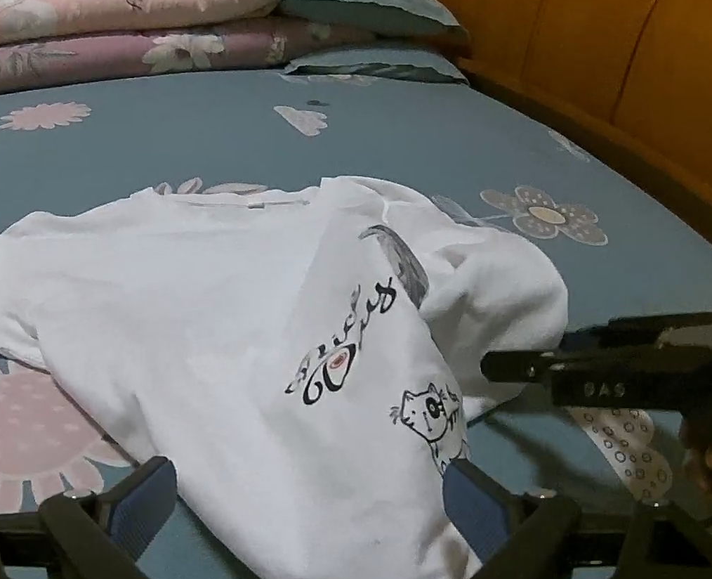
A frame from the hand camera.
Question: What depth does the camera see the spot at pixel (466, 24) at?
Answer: 116.9 cm.

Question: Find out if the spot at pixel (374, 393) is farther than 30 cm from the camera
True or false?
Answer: False.

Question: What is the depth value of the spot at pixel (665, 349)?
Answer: 21.2 cm.

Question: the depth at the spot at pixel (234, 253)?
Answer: 42.3 cm.

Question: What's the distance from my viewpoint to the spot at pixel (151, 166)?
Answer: 55.1 cm.

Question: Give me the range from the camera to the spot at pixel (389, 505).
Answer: 16.8 cm.

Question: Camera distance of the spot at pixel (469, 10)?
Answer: 115.4 cm.

